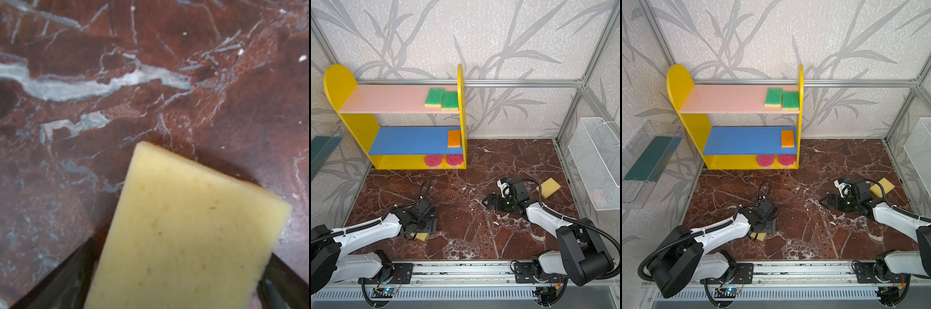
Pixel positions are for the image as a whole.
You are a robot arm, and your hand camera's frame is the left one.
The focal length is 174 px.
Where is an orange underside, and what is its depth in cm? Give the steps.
Position in the image: (182, 227)
Opposite edges: (111, 223), (263, 272)
Size in pixels = sqrt((263 - 111)^2 + (272 - 223)^2) = 160 px
True size: about 6.7 cm
Depth = focal length * true size / size in pixels = 174 * 6.7 / 160 = 7.3 cm
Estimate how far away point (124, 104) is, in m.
0.088
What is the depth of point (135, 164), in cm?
7.0
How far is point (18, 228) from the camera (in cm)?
9.6
